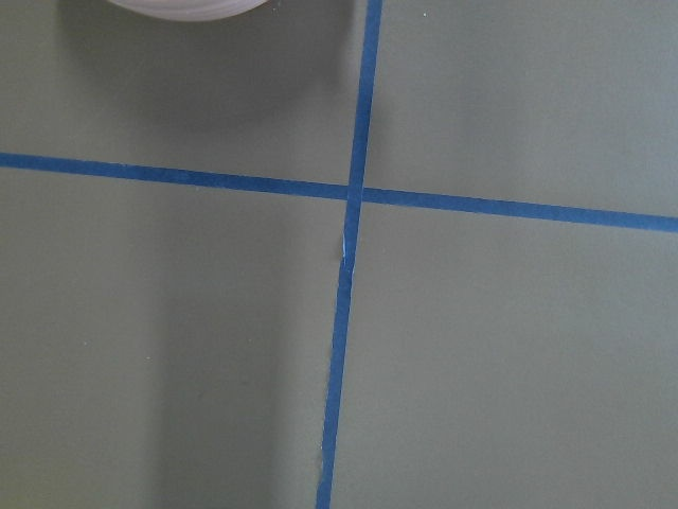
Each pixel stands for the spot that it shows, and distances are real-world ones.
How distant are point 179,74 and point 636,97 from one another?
0.316 meters

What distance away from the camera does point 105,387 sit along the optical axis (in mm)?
348

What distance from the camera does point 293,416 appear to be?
1.136ft

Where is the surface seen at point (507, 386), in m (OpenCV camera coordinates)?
(0.118, 0.094, 0.343)

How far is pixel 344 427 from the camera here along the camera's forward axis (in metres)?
0.346

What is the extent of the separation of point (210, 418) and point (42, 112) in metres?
0.245

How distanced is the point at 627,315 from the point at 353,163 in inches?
8.59

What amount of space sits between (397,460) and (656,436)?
182mm

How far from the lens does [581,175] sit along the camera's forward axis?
33.7 centimetres

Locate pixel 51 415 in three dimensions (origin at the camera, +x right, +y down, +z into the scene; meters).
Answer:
(-0.206, 0.117, 0.349)

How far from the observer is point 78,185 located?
34.4 cm

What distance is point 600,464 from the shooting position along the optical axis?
34.3 centimetres

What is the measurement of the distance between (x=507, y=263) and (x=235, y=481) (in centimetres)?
24.7

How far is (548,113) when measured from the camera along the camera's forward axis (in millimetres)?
336

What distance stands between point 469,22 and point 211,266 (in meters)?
0.246

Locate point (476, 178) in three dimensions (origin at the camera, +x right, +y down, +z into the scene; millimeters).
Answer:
(95, -51, 338)

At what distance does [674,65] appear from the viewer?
0.333m

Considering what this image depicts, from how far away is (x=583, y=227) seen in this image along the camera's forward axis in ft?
1.109
